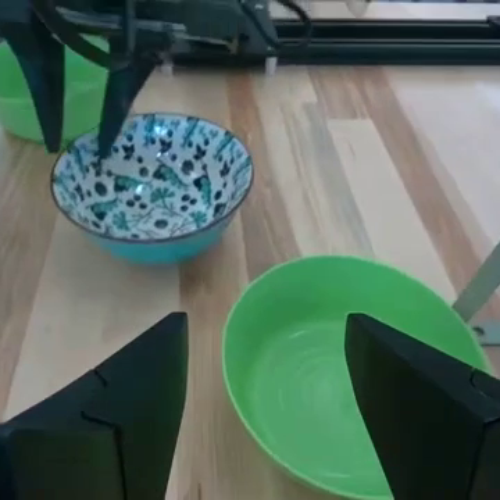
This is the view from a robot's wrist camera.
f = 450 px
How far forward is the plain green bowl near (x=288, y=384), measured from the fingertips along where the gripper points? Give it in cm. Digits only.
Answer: 10.3
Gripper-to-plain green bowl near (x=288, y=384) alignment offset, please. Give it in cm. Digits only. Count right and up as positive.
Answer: [+2.3, -9.2]
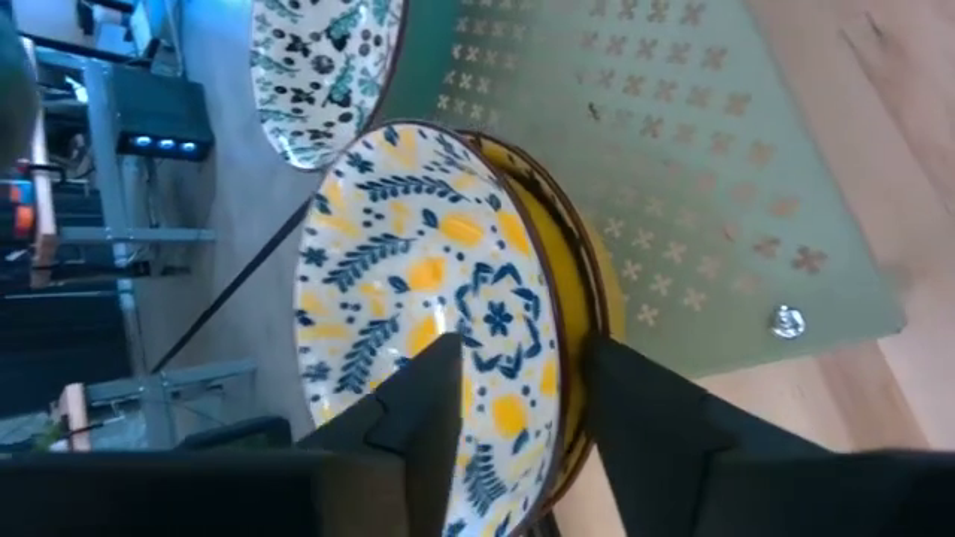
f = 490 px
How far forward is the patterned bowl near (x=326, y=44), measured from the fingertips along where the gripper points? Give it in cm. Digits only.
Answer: 16.5
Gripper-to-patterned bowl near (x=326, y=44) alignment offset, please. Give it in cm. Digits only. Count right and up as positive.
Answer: [-8.7, +8.1]
